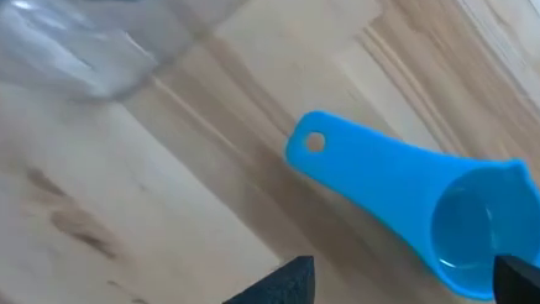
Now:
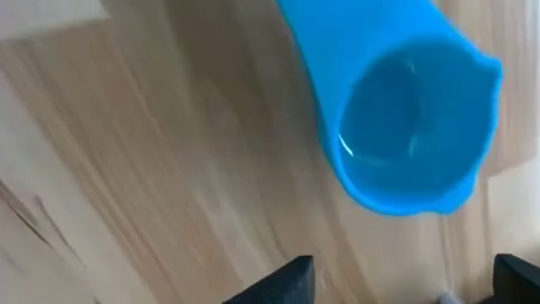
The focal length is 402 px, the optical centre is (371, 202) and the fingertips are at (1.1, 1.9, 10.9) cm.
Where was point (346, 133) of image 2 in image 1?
[444, 254]
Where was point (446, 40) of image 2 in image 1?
[475, 168]
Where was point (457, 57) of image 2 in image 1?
[489, 172]
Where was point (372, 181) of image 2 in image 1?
[476, 278]
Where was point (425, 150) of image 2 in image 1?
[505, 239]
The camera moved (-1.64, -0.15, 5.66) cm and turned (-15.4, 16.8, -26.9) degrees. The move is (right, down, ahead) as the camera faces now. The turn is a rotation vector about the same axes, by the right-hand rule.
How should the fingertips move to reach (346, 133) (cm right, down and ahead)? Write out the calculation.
In image 1: (444, 254)
Lens distortion: small
Without the rotation = (444, 254) rotated by (15.4, -16.8, 26.9) degrees = (323, 148)
Disparity in x = 323 - 346 = -23 px
Pixels from centre = 323 - 371 = -48 px
Depth = (focal length × move right - pixels from centre × move ahead) / disparity = (402 × (-1.64) - (-48) × 5.66) / (-23) = (-659.28 - (-271.68)) / (-23) = -387.6 / (-23) = 16.9 cm
Right of the camera = (x - centre x) × depth / focal length = (346 - 371) × 16.9 / 402 = -1.1 cm
Down from the camera = (y - centre y) × depth / focal length = (133 - 202) × 16.9 / 402 = -2.9 cm
Offset = (right, down, depth) - fingertips = (-1.1, -2.9, 16.9) - (1.1, 1.9, 10.9) = (-2.2, -4.8, 6.0) cm
Between the fingers? no
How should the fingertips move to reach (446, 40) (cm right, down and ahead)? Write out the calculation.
In image 1: (475, 168)
Lens distortion: small
Without the rotation = (475, 168) rotated by (15.4, -16.8, 26.9) degrees = (390, 86)
Disparity in x = 390 - 446 = -56 px
Pixels from centre = 390 - 371 = 19 px
Depth = (focal length × move right - pixels from centre × move ahead) / disparity = (402 × (-1.64) - 19 × 5.66) / (-56) = (-659.28 - 107.54) / (-56) = -766.82 / (-56) = 13.7 cm
Right of the camera = (x - centre x) × depth / focal length = (446 - 371) × 13.7 / 402 = 2.6 cm
Down from the camera = (y - centre y) × depth / focal length = (40 - 202) × 13.7 / 402 = -5.5 cm
Offset = (right, down, depth) - fingertips = (2.6, -5.5, 13.7) - (1.1, 1.9, 10.9) = (1.5, -7.4, 2.8) cm
Between the fingers? no
